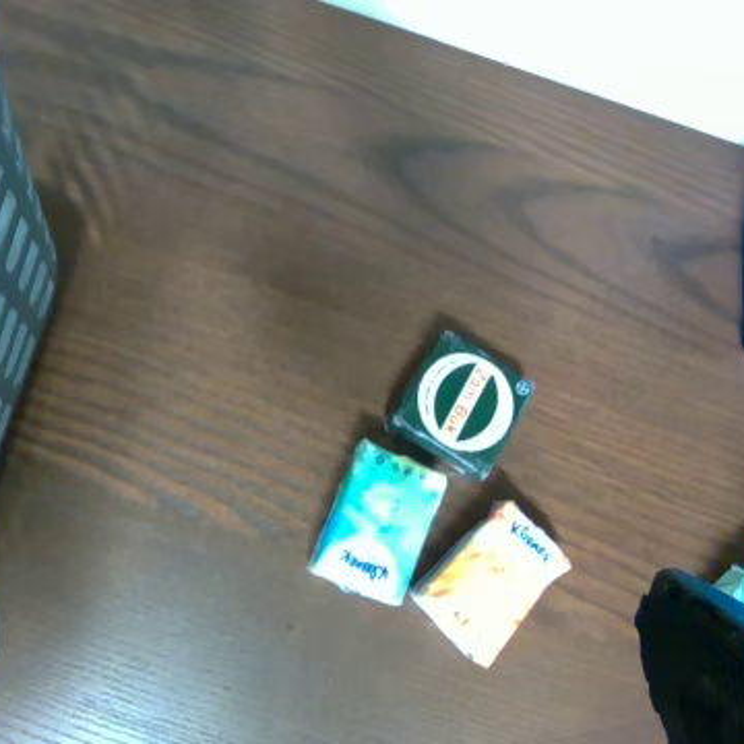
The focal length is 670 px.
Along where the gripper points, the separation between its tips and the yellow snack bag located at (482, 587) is 0.196 m.
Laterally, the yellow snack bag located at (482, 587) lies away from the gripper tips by 0.090 m right.
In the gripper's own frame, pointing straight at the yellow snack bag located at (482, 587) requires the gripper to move down.
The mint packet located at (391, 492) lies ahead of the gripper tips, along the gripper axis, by 0.222 m.
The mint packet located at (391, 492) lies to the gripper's right.
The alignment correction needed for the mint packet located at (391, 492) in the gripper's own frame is 0.043 m right and 0.142 m down.
